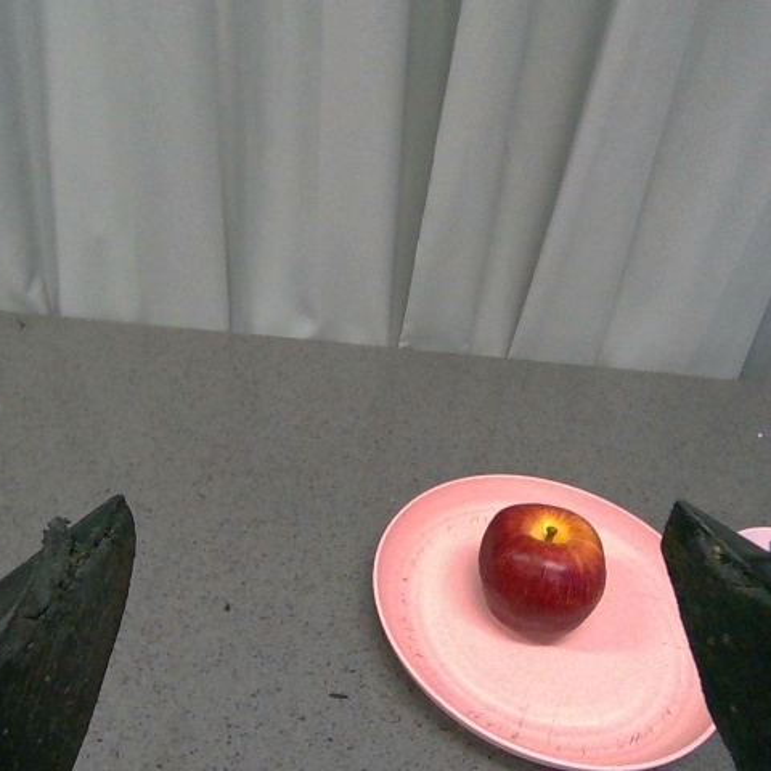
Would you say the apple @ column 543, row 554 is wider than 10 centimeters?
No
